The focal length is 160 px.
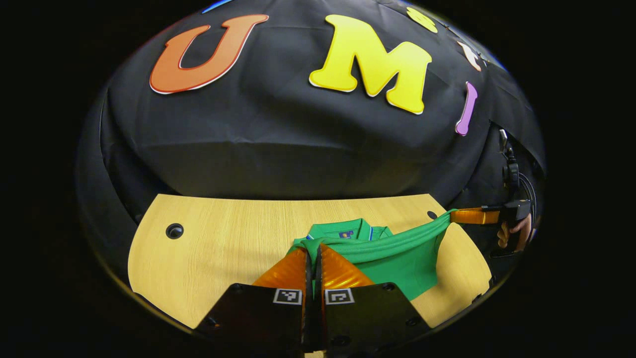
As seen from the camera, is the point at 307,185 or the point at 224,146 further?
the point at 307,185

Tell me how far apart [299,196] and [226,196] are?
0.219 meters

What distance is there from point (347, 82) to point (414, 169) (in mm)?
392

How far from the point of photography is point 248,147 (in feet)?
1.109

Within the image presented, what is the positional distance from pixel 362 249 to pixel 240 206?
0.337m

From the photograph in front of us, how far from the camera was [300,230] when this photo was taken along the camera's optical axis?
14.16 inches

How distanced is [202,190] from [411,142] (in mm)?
652

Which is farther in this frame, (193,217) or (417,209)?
(417,209)

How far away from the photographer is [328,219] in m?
0.409

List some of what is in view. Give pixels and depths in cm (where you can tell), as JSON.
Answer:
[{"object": "green polo shirt", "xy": [397, 263]}, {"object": "wooden table", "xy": [223, 259], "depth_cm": 24.7}]

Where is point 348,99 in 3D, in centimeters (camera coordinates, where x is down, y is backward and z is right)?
(-21.6, -31.3, 7.2)

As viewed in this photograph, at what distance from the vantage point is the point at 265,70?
0.238 m

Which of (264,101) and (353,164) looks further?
(353,164)

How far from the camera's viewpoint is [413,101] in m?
0.331

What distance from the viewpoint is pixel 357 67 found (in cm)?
26.7

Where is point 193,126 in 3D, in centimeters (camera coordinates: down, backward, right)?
(-14.8, -26.2, -28.6)

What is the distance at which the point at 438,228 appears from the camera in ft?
0.735

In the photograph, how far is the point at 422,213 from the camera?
46.1 cm
